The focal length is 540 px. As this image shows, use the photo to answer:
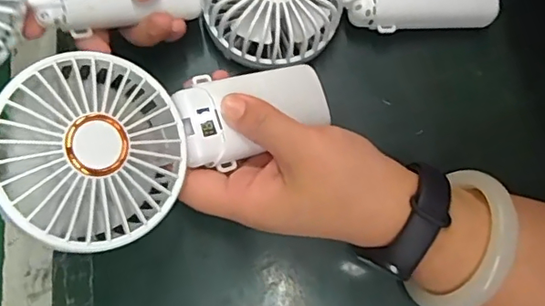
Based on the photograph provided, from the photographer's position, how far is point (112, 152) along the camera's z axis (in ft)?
0.781

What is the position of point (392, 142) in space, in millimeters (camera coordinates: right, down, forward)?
(74, -7, 341)

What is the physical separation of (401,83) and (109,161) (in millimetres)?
203

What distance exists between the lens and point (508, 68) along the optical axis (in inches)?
14.30

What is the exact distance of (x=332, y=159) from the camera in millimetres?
264

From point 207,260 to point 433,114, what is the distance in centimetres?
16.8

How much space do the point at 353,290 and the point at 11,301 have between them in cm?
20.0

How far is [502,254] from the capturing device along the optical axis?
0.267 metres

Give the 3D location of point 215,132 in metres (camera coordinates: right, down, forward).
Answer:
(-0.029, -0.011, 0.279)

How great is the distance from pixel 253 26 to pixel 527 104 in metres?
0.185

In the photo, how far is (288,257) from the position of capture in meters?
0.328

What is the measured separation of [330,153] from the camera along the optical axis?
0.265 meters

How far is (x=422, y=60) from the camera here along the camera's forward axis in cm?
36.2

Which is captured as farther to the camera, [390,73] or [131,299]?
[390,73]

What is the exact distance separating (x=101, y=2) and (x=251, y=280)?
7.03 inches

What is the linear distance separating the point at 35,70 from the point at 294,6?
6.04 inches

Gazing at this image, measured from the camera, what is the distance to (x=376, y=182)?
26.5 centimetres

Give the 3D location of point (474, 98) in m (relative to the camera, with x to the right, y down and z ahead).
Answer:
(0.130, -0.037, 0.356)

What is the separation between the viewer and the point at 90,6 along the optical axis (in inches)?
10.91
